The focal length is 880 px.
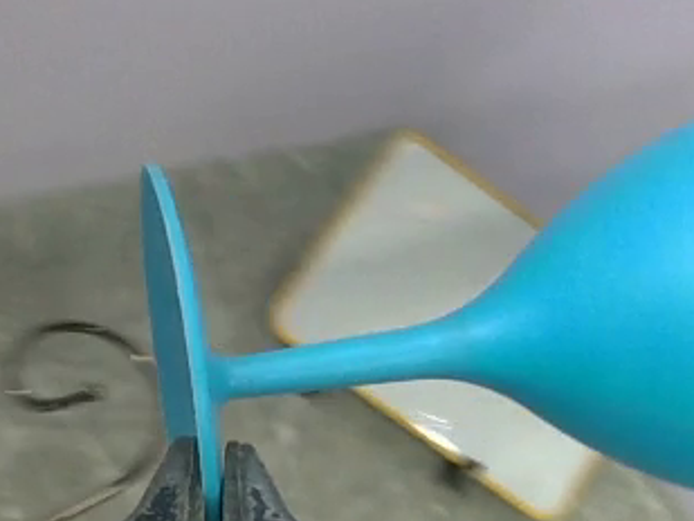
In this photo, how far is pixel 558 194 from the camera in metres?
0.975

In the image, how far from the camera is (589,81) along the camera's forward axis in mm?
925

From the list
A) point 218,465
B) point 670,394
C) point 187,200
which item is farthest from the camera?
point 187,200

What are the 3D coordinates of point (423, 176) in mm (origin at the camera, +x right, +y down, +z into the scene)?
(63, -70, 774)

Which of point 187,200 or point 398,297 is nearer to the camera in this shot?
point 398,297

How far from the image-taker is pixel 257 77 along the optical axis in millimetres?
784

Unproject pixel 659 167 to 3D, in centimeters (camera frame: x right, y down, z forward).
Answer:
(5.2, -1.5, 15.8)

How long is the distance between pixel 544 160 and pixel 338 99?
0.235 metres

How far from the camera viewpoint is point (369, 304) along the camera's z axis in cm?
74.5

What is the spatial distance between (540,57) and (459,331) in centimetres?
85.1

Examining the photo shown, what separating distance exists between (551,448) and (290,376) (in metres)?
0.658

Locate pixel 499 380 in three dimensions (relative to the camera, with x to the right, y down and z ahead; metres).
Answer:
(0.026, 0.021, 0.156)

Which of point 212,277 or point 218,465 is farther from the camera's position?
point 212,277

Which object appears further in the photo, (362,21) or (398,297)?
(362,21)

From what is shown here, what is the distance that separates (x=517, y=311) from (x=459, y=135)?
35.73 inches

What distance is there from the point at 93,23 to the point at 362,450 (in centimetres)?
39.2

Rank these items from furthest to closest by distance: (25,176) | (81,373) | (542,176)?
(542,176)
(25,176)
(81,373)

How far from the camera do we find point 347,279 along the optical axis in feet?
2.439

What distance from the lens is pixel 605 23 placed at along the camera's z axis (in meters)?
0.903

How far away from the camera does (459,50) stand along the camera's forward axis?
0.959 metres

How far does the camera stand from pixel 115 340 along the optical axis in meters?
0.671

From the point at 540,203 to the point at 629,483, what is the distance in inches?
12.13

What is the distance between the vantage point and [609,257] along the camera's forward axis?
0.151m
